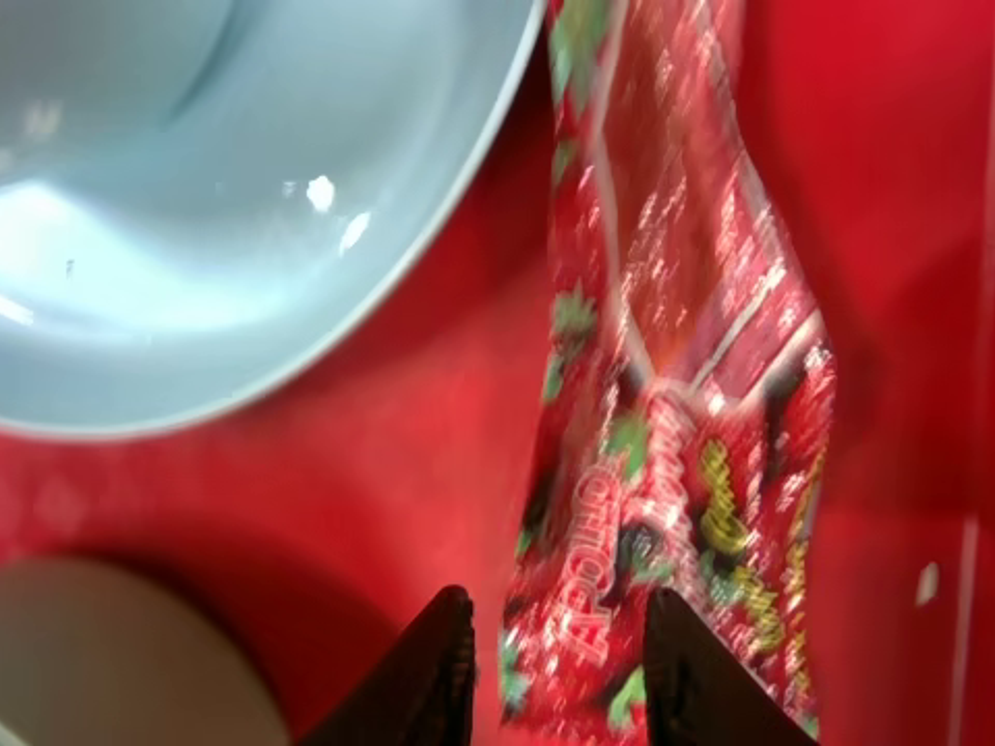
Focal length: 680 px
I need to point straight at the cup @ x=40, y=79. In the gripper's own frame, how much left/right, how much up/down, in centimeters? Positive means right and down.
[-6.2, -7.0]
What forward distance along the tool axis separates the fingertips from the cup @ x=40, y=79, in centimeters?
1.4
